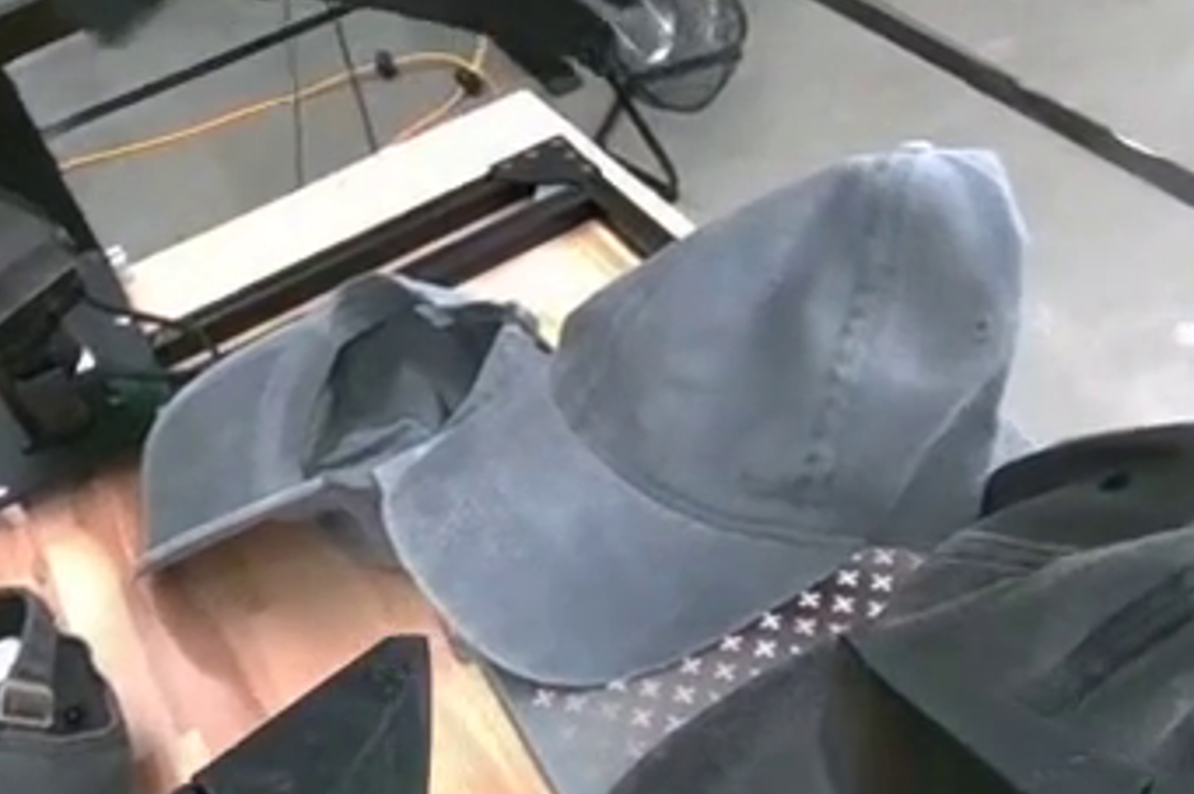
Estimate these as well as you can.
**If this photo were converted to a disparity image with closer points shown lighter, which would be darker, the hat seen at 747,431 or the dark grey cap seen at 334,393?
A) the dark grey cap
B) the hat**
A) the dark grey cap

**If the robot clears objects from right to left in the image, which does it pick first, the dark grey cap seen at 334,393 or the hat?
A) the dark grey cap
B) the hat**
B) the hat

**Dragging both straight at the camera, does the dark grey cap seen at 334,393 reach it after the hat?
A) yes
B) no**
A) yes

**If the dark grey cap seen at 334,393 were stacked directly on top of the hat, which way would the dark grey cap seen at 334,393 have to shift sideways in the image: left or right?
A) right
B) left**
A) right

